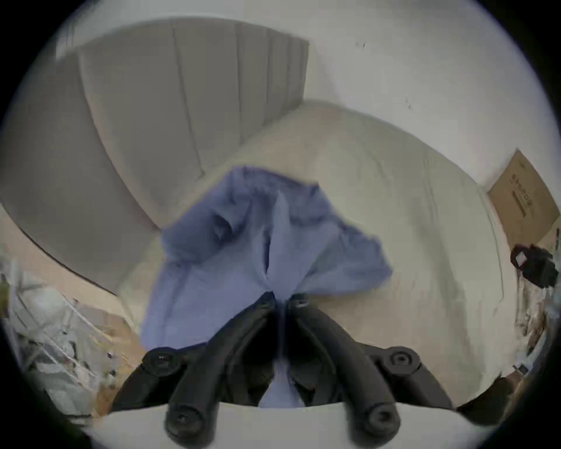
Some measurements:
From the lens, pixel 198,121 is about 9 in away.
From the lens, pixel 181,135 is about 8 in away.
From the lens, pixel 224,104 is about 11 in away.
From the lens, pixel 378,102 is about 25 in away.
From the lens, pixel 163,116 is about 7 in away.
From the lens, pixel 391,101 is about 23 in away.
